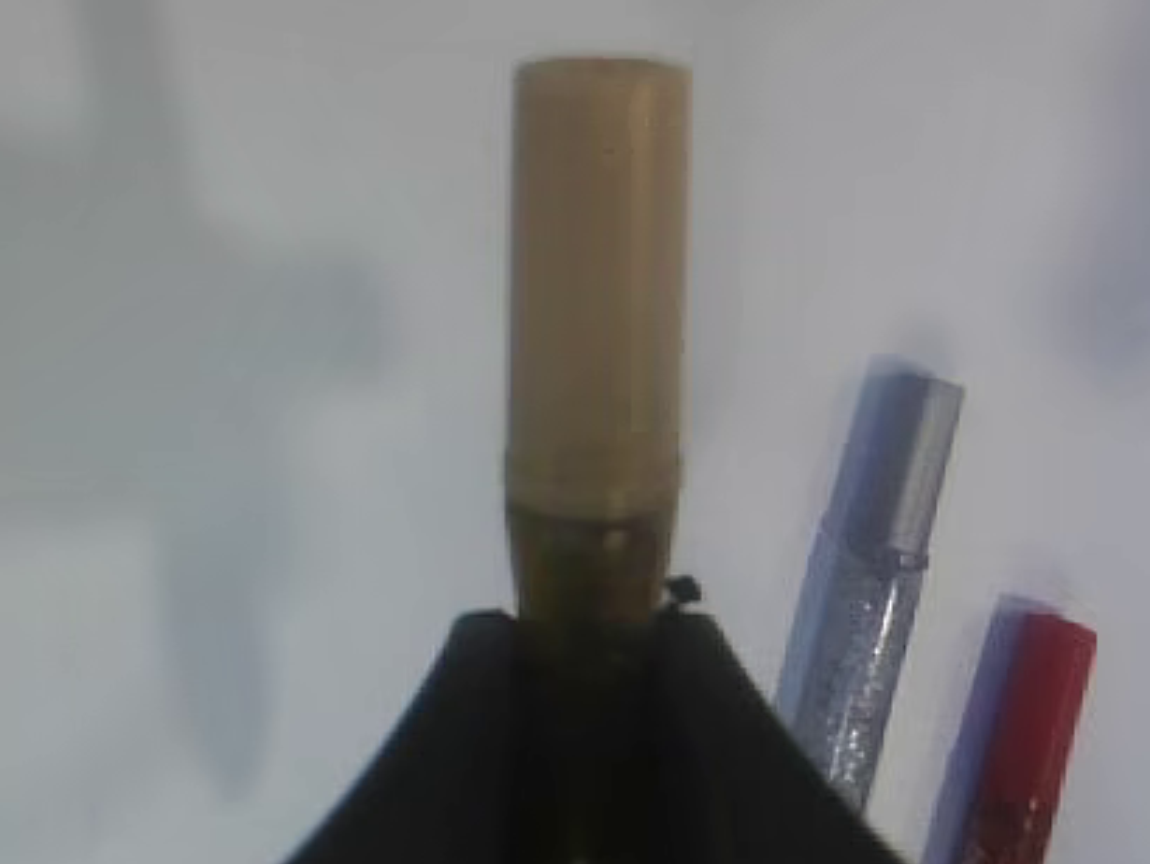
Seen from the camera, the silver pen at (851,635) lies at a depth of 24.4 centimeters.
